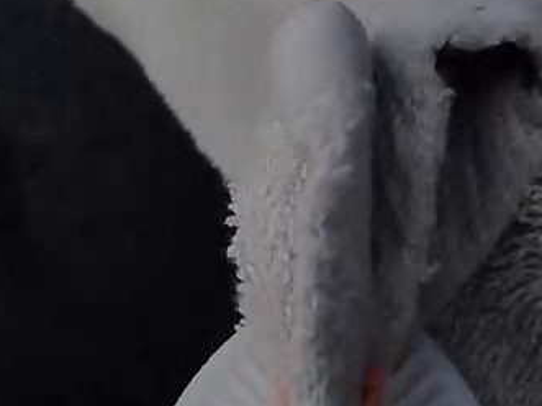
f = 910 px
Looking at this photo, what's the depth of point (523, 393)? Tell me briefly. Maybe 6.1 inches.
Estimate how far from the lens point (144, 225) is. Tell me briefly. The camera is 11.1 inches from point (144, 225).
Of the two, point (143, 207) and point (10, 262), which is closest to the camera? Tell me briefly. Point (143, 207) is nearer.
